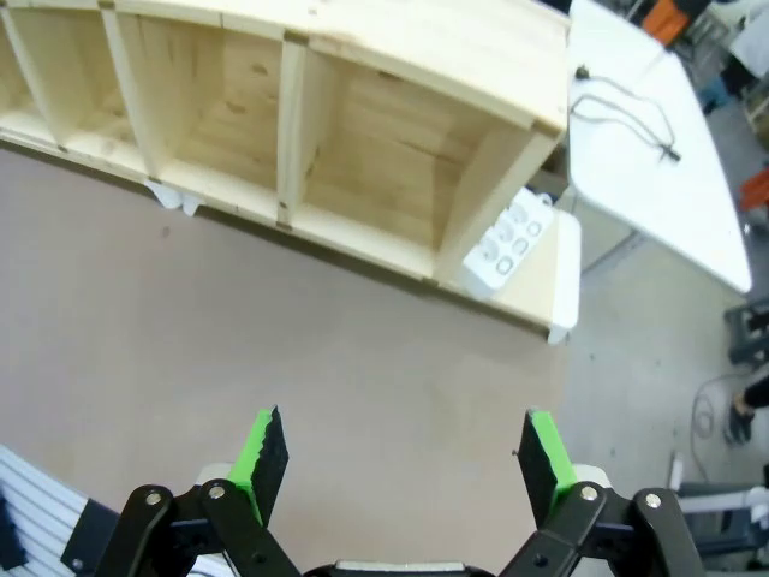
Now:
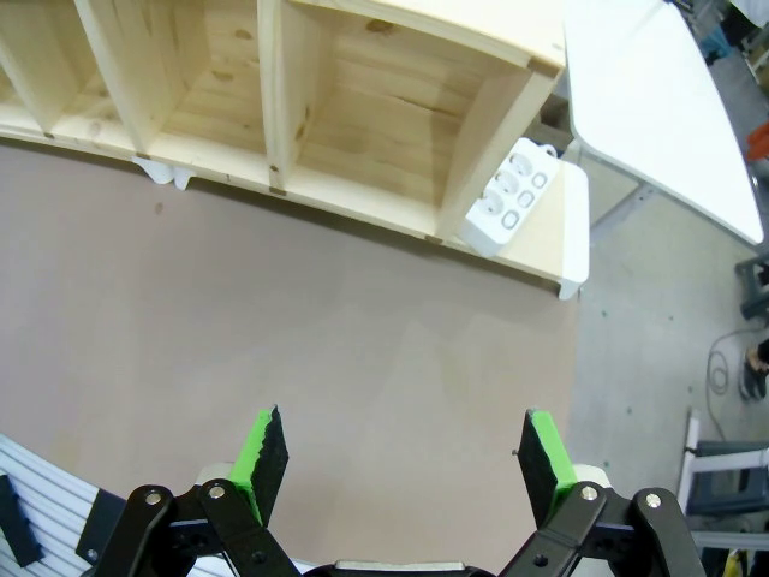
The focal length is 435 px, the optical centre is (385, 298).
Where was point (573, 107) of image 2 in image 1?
[571, 156]
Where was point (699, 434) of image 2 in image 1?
[683, 476]
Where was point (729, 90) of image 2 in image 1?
[726, 138]
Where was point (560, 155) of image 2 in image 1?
[555, 202]
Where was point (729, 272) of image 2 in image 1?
[718, 318]
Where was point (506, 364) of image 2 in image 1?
[494, 404]
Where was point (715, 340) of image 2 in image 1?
[701, 385]
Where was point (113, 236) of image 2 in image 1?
[120, 255]
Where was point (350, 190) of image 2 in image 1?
[353, 230]
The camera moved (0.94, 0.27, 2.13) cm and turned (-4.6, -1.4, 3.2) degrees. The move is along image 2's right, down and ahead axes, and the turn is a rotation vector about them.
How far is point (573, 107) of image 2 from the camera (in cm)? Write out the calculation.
In image 1: (571, 156)
Lens distortion: too large to triangulate
Estimated depth ≈ 74.1 cm
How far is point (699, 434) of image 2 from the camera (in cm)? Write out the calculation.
In image 1: (683, 476)
Lens distortion: too large to triangulate
Estimated depth ≈ 156.1 cm
